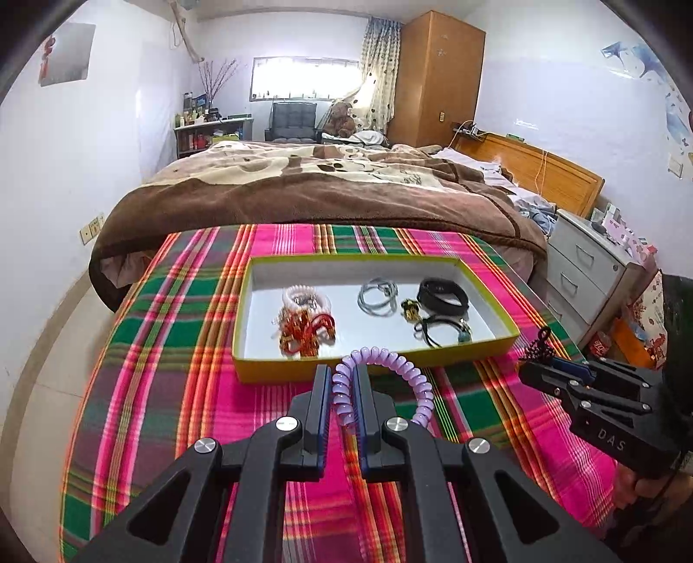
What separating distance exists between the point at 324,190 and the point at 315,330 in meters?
0.653

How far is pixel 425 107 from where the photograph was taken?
1.722m

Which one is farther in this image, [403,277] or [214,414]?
[403,277]

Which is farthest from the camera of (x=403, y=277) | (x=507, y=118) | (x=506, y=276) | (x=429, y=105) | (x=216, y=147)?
(x=429, y=105)

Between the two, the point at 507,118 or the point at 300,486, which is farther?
the point at 507,118

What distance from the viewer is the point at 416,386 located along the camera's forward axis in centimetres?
12.8

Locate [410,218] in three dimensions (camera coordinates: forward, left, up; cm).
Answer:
(74.9, -20.0, 25.0)

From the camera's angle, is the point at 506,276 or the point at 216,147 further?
the point at 216,147

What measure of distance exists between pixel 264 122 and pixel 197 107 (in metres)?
0.774

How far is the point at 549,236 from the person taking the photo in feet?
2.980

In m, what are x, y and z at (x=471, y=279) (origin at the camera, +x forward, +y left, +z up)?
(0.322, -0.168, 0.031)

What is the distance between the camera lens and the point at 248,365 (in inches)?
7.31

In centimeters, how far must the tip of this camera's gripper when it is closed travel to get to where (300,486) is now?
9.4

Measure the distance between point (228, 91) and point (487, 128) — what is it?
2.526 m

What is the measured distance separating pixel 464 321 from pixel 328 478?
8.07 inches

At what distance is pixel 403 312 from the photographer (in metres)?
0.291

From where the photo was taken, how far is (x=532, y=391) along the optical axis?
8.56 inches

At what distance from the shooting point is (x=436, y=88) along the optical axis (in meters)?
1.601

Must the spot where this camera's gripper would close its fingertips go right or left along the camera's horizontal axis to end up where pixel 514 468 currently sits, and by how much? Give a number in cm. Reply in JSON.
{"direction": "right", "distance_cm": 4.5}

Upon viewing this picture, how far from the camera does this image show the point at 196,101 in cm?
183.4

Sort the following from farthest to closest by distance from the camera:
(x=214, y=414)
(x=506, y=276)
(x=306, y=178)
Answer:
(x=306, y=178)
(x=506, y=276)
(x=214, y=414)

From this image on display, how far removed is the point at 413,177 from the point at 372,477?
124.6cm

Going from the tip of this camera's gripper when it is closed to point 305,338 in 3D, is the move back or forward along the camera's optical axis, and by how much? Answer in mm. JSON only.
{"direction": "forward", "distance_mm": 99}

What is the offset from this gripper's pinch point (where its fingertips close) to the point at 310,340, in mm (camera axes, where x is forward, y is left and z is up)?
(101, 29, 2)

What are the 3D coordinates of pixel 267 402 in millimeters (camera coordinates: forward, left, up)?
(193, 60, -78)

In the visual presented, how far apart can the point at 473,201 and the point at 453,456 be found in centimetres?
107.2

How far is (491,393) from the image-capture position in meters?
0.216
